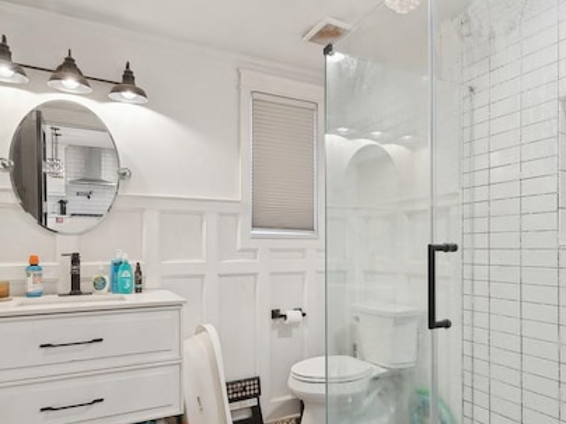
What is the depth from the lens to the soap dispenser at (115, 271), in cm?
206.6
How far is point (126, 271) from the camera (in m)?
2.057
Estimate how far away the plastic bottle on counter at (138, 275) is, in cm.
212.5
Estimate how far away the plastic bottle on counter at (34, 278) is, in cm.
190.8
